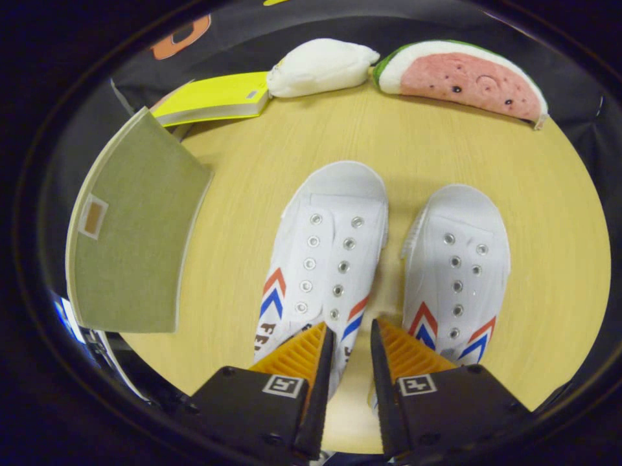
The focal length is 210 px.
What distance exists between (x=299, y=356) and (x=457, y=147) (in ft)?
0.968

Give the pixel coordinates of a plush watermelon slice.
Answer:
(466, 77)

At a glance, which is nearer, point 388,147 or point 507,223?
point 507,223

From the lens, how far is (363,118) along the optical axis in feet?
0.820

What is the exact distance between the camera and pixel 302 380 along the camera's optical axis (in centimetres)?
6.6

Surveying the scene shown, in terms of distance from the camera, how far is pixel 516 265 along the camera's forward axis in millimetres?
128

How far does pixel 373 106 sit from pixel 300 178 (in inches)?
7.53

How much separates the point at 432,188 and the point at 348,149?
0.111 m

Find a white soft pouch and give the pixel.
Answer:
[321,66]

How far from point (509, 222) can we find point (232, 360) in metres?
0.344

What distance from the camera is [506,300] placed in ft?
0.393

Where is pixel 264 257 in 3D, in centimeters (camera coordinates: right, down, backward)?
(-4.7, 2.7, -20.2)

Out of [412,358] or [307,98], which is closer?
[412,358]

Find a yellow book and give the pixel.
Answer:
(214, 99)

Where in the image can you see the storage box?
(130, 250)

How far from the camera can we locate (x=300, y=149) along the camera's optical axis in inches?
9.77

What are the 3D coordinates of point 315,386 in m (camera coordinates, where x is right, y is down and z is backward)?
(-0.003, 0.077, -0.068)

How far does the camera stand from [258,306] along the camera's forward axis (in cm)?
18.4

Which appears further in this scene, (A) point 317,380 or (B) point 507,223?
(B) point 507,223

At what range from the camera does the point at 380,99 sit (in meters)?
0.264

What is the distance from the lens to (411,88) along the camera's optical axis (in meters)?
0.207

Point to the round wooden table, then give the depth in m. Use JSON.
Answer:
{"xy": [412, 145], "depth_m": 0.211}
